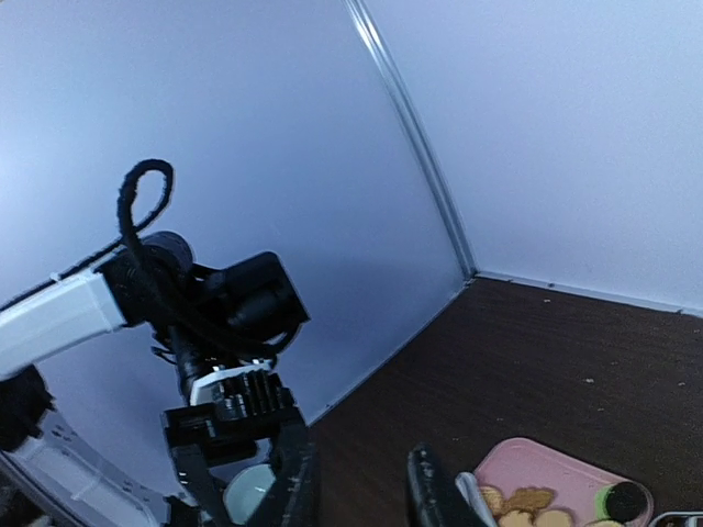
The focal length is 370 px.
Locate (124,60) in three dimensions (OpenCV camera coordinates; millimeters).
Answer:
(-367, -316, 451)

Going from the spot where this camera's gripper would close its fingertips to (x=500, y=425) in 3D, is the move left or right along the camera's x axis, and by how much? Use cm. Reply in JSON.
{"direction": "right", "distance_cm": 19.7}

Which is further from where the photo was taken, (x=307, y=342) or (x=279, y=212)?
(x=307, y=342)

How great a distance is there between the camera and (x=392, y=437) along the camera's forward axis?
52.6 cm

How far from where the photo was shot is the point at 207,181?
0.551m

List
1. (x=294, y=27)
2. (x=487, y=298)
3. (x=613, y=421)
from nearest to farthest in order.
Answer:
1. (x=613, y=421)
2. (x=294, y=27)
3. (x=487, y=298)

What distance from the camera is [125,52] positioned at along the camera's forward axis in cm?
44.9

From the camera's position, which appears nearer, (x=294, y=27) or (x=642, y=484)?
(x=642, y=484)

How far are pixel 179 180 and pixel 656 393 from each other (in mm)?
754

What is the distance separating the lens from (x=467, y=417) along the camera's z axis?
49.7 centimetres

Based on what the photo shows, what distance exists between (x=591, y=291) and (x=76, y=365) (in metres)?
0.894

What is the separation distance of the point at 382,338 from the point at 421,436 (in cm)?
27.7

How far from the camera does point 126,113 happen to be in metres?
0.470

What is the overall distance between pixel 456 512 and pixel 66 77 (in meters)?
0.672

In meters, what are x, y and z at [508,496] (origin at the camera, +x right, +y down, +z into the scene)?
(0.179, 0.280, 0.355)

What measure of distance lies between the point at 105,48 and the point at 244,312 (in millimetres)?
508

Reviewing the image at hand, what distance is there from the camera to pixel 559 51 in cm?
41.9

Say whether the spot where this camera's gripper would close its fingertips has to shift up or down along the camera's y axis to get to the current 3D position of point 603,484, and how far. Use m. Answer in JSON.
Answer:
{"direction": "down", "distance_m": 0.198}

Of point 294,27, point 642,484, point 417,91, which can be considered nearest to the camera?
point 642,484

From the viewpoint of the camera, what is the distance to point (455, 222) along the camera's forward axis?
809 millimetres

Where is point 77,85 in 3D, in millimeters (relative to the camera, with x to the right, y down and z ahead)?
(-432, -272, 418)

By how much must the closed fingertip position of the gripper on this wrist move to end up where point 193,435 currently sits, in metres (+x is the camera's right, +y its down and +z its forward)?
(-0.115, 0.067, 0.131)

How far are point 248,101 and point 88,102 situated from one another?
26.9 centimetres

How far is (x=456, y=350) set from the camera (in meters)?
0.636

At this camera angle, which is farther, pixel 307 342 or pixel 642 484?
pixel 307 342

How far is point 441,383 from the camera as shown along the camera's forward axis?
1.920 feet

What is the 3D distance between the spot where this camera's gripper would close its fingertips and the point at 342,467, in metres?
0.493
